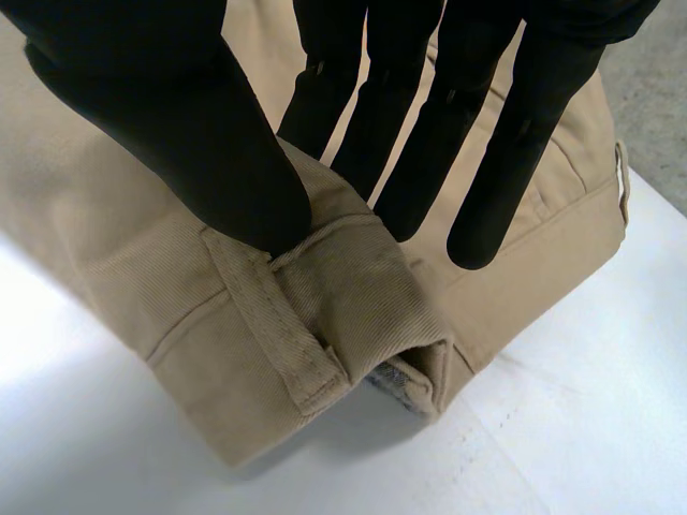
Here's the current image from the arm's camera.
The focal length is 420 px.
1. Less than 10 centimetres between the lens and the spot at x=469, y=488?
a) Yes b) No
b
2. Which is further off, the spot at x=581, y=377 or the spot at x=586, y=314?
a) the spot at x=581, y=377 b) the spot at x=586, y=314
b
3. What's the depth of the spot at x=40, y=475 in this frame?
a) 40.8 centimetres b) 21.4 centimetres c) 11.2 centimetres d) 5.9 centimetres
c
